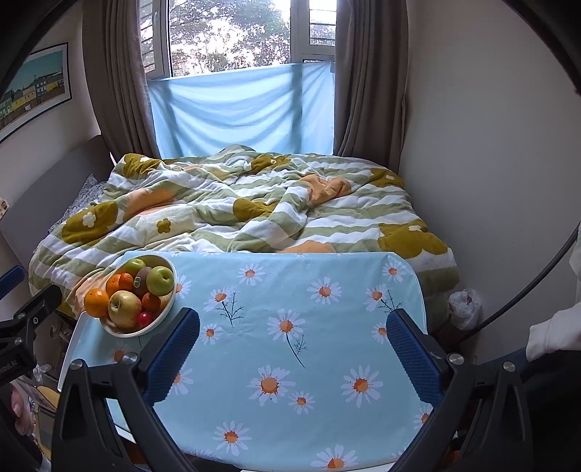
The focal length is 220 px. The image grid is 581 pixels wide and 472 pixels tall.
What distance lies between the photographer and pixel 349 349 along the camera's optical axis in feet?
1.046

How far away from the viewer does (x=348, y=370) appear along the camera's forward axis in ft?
0.964

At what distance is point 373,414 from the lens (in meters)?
0.238

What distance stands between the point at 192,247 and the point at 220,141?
3.518ft

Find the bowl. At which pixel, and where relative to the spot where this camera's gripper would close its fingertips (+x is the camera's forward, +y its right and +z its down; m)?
(164, 313), offset (0.193, -0.214, 0.073)

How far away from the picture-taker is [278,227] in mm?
715

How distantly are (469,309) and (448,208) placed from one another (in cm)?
45.9

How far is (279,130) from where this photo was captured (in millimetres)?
1405

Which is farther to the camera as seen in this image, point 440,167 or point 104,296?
point 440,167

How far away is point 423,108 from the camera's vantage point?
84.8 cm

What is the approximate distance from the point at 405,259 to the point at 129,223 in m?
1.046

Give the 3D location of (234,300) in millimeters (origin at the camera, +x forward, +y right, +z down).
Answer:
(387, -102, 94)

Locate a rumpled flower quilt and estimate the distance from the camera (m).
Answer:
(225, 210), 0.829 m

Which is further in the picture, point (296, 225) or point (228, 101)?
point (228, 101)

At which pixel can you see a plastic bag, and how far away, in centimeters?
(464, 307), 61.5 centimeters

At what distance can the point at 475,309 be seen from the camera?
0.582m

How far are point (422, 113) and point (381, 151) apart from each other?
1.488 feet

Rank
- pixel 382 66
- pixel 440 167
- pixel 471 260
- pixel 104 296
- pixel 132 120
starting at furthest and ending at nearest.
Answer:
pixel 132 120
pixel 382 66
pixel 440 167
pixel 471 260
pixel 104 296

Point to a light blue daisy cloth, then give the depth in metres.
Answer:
(290, 363), 0.306 metres

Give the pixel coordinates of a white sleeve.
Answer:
(555, 326)

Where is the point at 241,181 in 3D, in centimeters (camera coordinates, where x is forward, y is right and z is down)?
(109.1, -25.2, -34.2)

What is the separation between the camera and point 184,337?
93 millimetres
